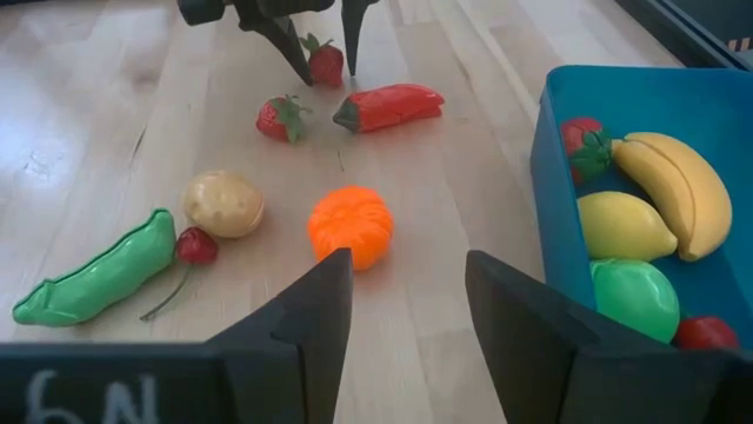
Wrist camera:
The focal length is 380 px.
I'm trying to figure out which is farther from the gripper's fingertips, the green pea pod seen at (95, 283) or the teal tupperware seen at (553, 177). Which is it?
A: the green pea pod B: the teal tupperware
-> A
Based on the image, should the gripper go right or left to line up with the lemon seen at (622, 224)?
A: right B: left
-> A
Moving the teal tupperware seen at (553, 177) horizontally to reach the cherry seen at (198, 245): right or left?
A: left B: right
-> A
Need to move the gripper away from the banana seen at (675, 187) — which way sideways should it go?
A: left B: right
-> A
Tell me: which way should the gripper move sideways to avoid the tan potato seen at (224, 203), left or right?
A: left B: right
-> B
